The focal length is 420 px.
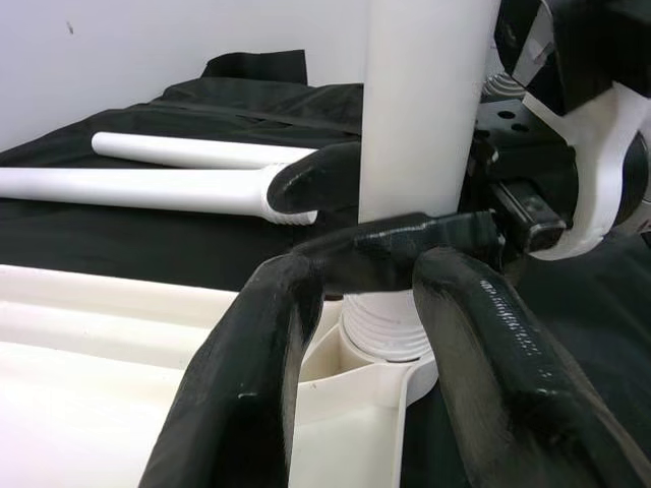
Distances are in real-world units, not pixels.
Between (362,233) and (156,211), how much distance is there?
1.048 feet

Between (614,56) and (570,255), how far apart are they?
7.3cm

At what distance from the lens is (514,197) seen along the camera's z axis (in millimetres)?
140

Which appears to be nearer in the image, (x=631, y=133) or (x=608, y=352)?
(x=631, y=133)

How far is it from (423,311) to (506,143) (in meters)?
0.08

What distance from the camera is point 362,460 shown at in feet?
0.62

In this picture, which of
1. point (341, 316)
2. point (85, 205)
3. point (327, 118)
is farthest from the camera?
point (327, 118)

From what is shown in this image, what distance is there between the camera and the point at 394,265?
5.18 inches

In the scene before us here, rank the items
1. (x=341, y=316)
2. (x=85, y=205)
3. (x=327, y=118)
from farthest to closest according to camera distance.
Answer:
(x=327, y=118) > (x=85, y=205) > (x=341, y=316)

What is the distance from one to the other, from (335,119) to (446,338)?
563 millimetres

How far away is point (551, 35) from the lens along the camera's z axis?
0.11 m

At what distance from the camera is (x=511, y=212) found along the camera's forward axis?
13.8 centimetres

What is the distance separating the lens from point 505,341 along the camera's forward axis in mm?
62

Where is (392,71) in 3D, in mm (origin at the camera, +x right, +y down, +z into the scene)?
(20, -54, 128)

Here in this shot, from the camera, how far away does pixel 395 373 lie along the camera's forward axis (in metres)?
0.20

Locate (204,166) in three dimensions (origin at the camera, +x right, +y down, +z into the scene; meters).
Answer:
(-0.139, -0.087, 0.460)

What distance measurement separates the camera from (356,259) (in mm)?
132

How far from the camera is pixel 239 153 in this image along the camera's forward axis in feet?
1.47

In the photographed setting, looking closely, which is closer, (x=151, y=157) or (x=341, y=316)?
(x=341, y=316)

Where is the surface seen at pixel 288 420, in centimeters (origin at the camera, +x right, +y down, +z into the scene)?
(-0.7, 2.9, 6.7)
